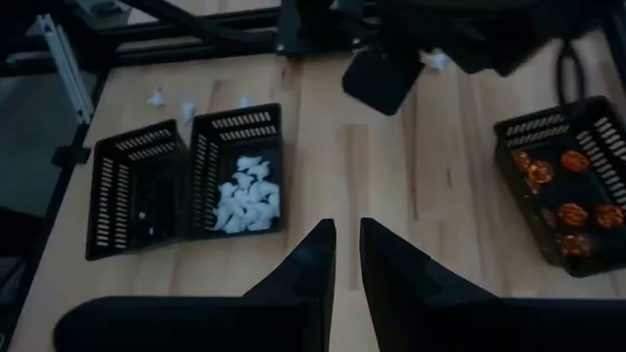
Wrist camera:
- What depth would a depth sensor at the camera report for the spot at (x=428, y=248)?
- 34.2 centimetres
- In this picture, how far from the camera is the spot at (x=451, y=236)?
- 34.3 centimetres
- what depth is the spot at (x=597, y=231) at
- 31.4 centimetres
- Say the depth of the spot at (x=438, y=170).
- 37.2 centimetres
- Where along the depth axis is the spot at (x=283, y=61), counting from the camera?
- 47.3 centimetres
